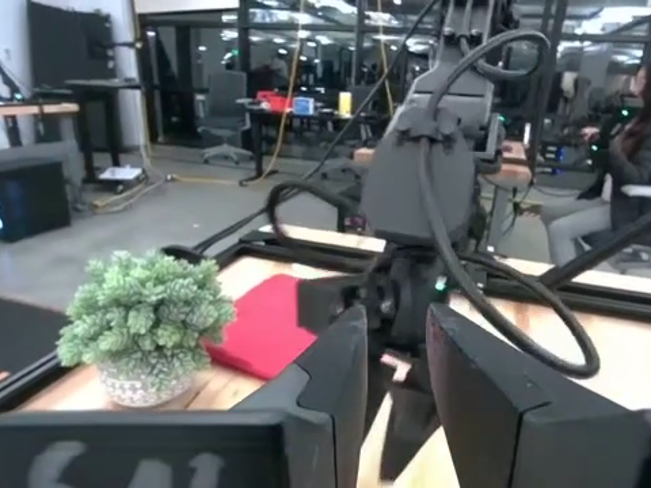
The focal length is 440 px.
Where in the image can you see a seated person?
(642,136)

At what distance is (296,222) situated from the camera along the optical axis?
137.46 inches

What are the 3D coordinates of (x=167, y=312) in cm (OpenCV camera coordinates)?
(-14.0, 6.1, 39.9)

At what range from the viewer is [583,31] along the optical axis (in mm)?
4091

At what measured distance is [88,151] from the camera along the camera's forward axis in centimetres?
401.7

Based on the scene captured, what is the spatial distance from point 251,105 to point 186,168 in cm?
107.8

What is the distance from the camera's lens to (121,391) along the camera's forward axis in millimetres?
413

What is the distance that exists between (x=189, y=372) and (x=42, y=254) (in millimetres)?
3055

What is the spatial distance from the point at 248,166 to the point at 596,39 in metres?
3.853

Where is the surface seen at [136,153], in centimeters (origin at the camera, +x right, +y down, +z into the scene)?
(-211.2, -101.0, 506.2)

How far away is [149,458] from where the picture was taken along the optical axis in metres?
0.037

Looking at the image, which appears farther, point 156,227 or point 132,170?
point 132,170

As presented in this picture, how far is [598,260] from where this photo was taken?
2.019 ft

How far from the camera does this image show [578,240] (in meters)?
2.096

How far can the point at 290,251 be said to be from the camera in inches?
31.50

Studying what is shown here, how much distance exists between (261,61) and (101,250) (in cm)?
290.8

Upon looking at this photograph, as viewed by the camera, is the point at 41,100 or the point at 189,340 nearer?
the point at 189,340

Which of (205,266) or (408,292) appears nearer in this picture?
(408,292)
